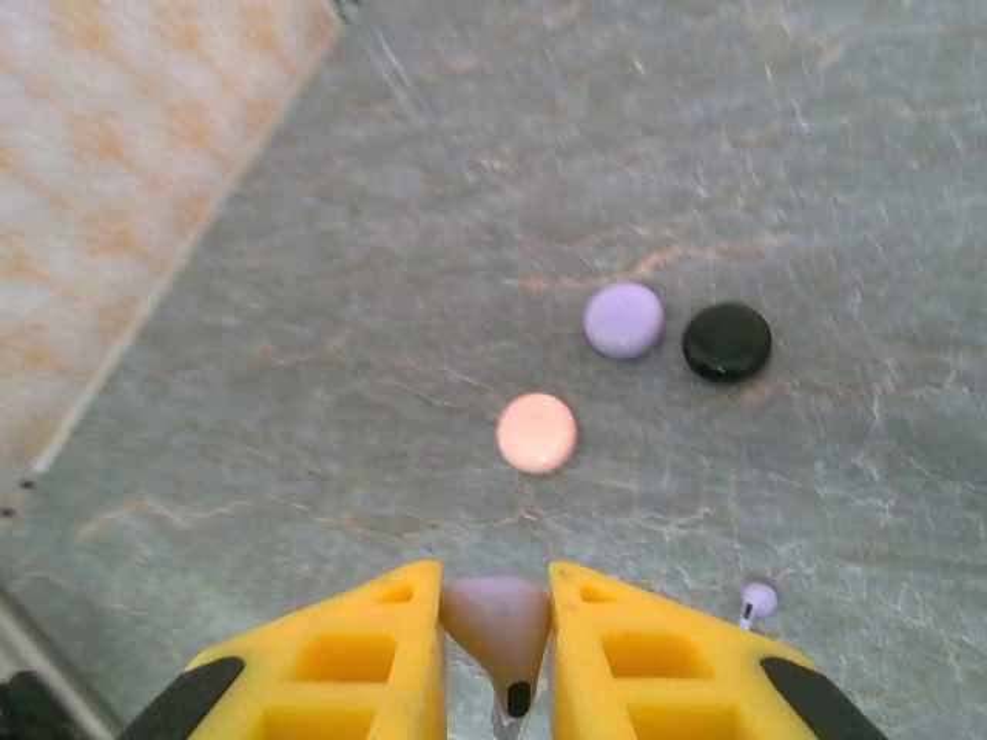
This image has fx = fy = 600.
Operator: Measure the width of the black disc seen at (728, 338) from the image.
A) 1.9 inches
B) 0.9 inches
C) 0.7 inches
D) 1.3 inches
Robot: A)
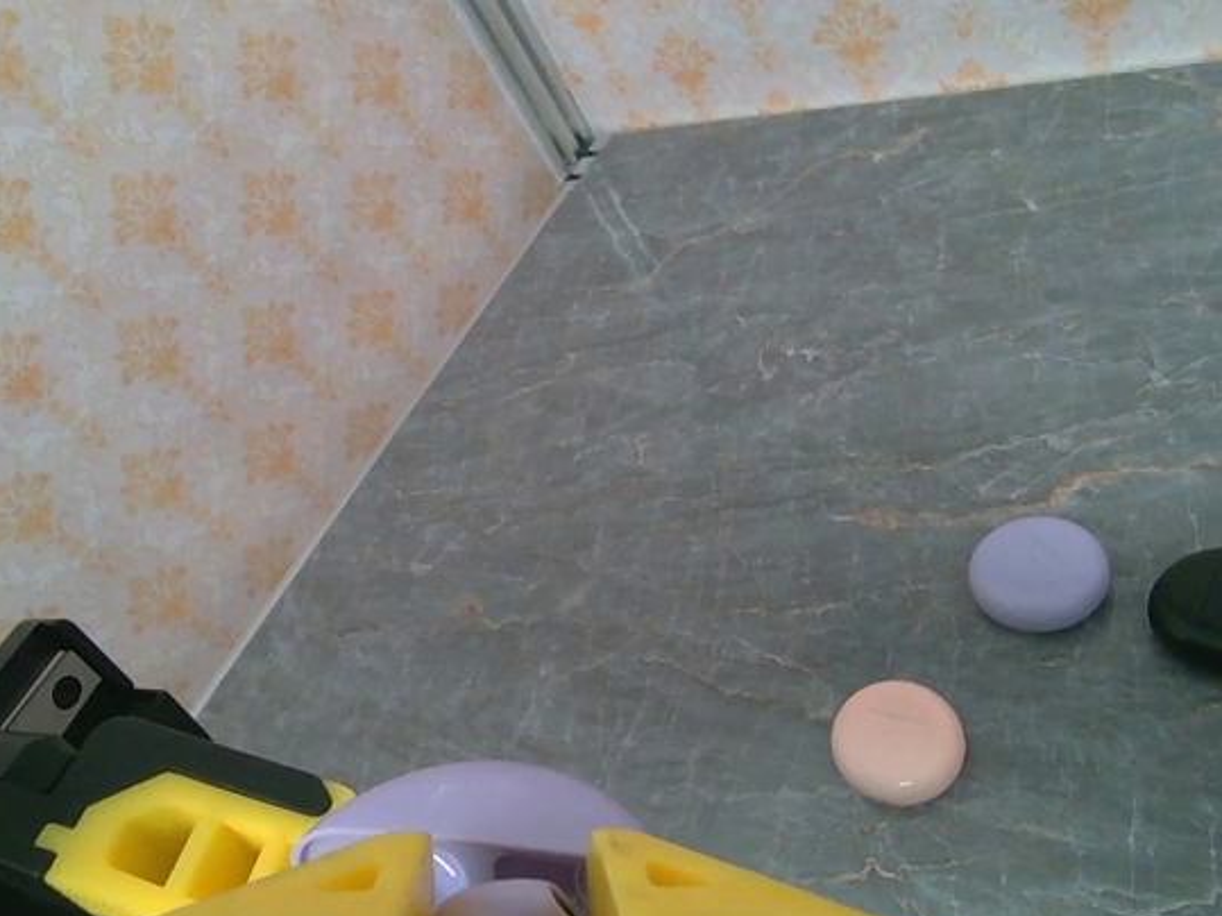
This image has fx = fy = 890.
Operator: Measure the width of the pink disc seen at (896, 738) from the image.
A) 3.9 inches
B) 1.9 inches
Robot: B)
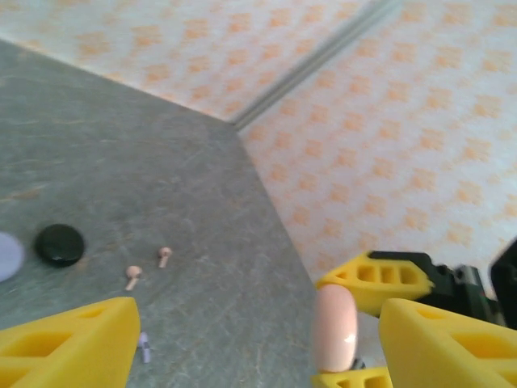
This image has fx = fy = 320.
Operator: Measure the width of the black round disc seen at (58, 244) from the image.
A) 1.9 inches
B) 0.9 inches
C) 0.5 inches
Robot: A)
